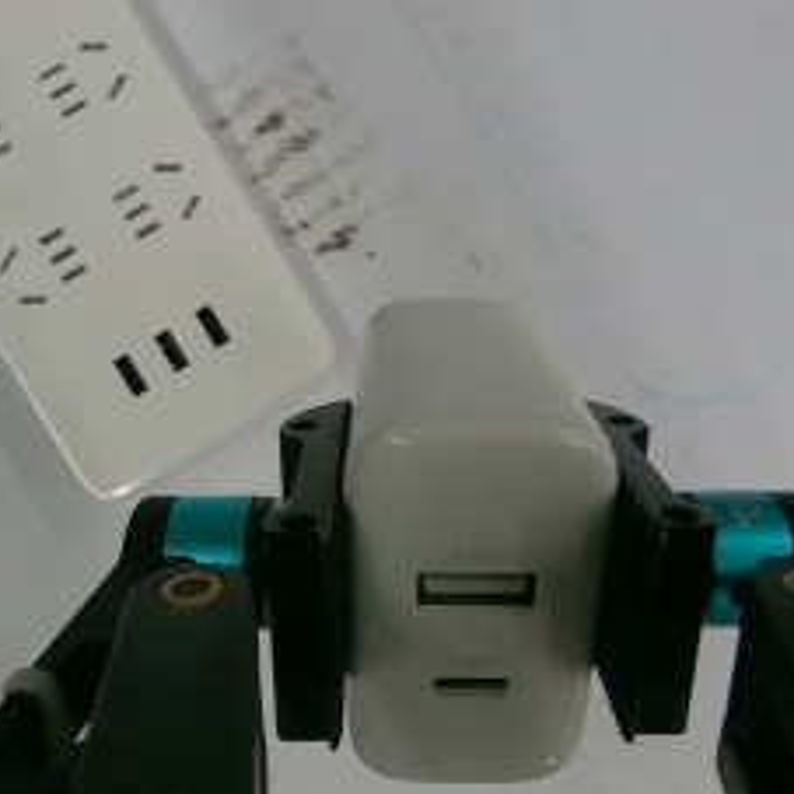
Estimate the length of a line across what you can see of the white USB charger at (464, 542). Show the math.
Physical span ≈ 2.9 cm
Endpoints: (356, 529), (602, 560)
Span in pixels = sqrt((602 - 356)^2 + (560 - 529)^2) = 248 px
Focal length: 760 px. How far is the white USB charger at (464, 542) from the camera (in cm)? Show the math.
Distance = focal length * physical span / span in pixels = 760 * 2.9 / 248 = 8.9 cm
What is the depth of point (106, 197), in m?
0.22
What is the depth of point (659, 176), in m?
0.27
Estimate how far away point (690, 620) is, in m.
0.08
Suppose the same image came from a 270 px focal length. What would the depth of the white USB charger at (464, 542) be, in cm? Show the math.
Distance = focal length * physical span / span in pixels = 270 * 2.9 / 248 = 3.2 cm
